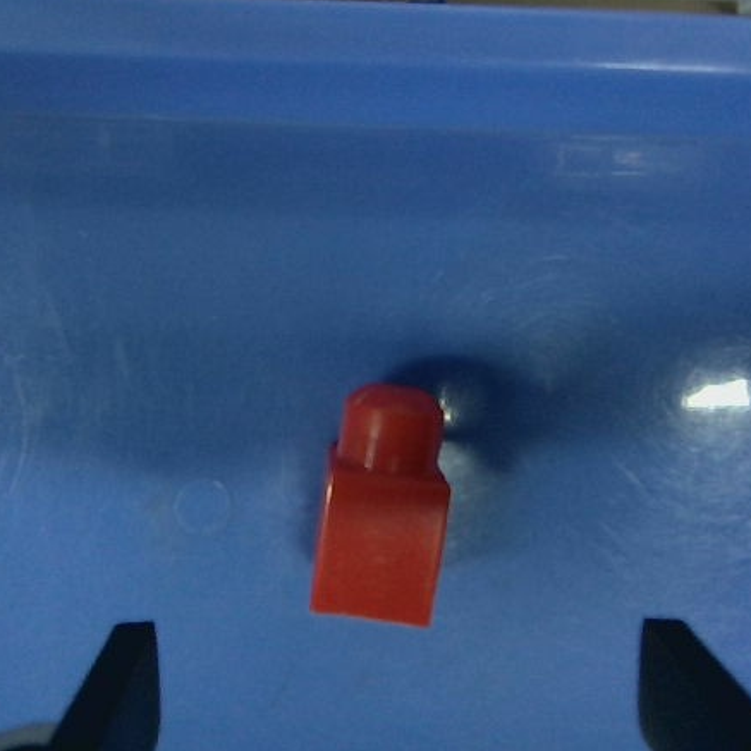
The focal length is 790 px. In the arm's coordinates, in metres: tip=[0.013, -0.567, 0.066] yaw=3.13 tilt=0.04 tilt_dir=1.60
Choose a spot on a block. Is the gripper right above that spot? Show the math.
Block: pixel (380, 514)
Going straight down, the gripper lands at: (392, 568)
Error right in the image ≈ -0.003 m
Error up in the image ≈ 0.014 m
Image right, in the arm's axes = (cos(yaw), sin(yaw)) = (cos(3.13), sin(3.13)) = (-1.000, 0.012)
Image up, in the arm's axes = (-sin(yaw), cos(yaw)) = (-0.012, -1.000)
Move = error right × image right + error up × image up = -0.003 × (-1.000, 0.012) + 0.014 × (-0.012, -1.000) = (0.003, -0.014) m
Target = tip + move = (0.013, -0.567) + (0.003, -0.014) = (0.016, -0.581) m
Length of the move = √(0.003² + (-0.014)²) = 0.014 m
Lined up (within 0.02 m)? 0.014 < 0.02, so yes
